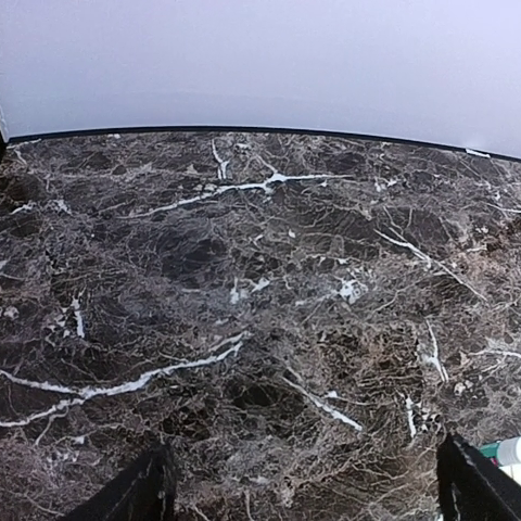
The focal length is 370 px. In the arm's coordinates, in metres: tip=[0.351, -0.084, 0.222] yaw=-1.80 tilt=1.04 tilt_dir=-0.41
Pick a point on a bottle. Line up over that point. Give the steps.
Bottle: pixel (510, 450)
Spot straight below the gripper: (232, 475)
Offset right in the image ≈ 0.212 m
Offset up in the image ≈ 0.001 m
Image right, in the arm's axes = (cos(yaw), sin(yaw)) = (cos(-1.80), sin(-1.80)) = (-0.227, -0.974)
Image up, in the arm's axes = (-sin(yaw), cos(yaw)) = (0.974, -0.227)
Move = offset right · image right + offset up · image up = 0.212 · (-0.227, -0.974) + 0.001 · (0.974, -0.227) = (-0.047, -0.207) m
New position = tip + move = (0.351, -0.084) + (-0.047, -0.207) = (0.304, -0.291) m
Distance to move = √((-0.047)² + (-0.207)²) = 0.212 m
Lined up before moving (within 0.02 m)? 0.212 ≥ 0.02, so no
